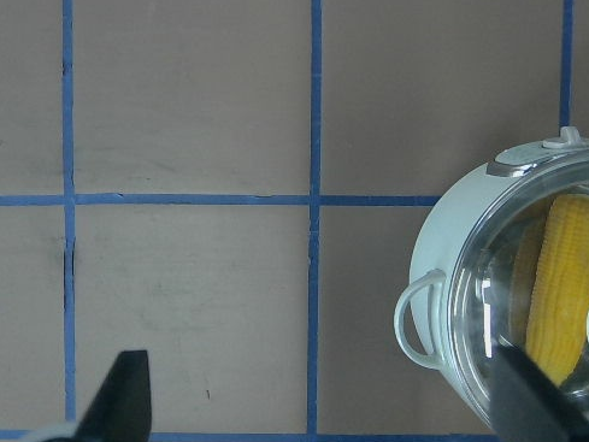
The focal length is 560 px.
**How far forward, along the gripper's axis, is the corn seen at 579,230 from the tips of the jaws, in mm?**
Something like 287 mm.

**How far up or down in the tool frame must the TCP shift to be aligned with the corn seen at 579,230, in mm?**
It's 29 mm down in the gripper's frame.

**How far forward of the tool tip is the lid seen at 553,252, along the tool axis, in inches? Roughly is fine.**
Approx. 12 in.

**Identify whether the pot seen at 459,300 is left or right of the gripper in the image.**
Should be right.

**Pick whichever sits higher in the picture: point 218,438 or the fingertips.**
In the picture, the fingertips appear higher than point 218,438.

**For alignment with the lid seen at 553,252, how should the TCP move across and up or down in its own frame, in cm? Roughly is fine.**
Shift 22 cm to the right and 5 cm down.

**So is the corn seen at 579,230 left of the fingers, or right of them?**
For the corn seen at 579,230, it's right.

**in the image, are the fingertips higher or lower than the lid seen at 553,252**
In the image, the fingertips appear lower than the lid seen at 553,252.

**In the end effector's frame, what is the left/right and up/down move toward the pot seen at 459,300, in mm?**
In gripper coordinates, pointing the fingers straight at the pot seen at 459,300 calls for a shift of 126 mm to the right and 72 mm down.

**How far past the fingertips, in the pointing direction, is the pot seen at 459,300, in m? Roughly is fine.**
I'd say 0.25 m.

